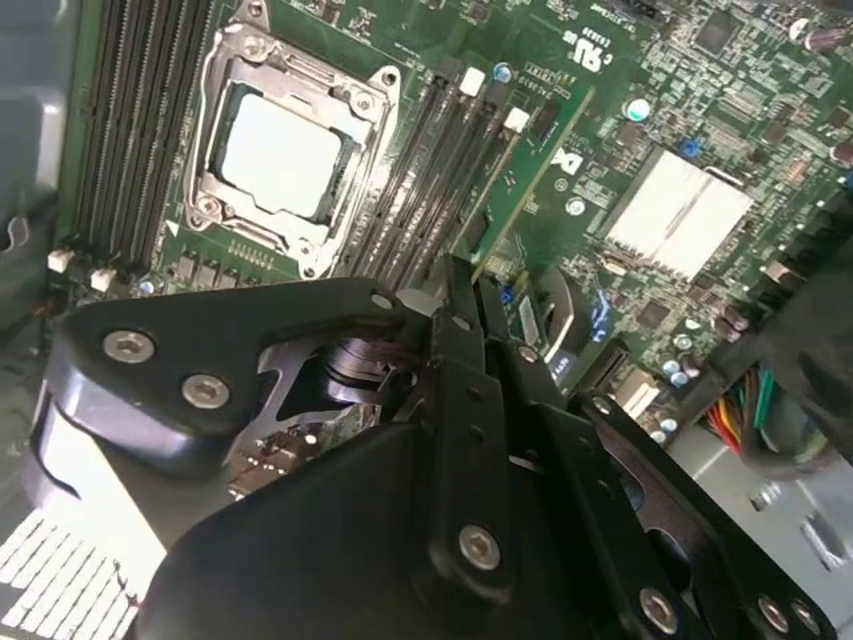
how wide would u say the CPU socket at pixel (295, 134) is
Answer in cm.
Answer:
7.4 centimeters
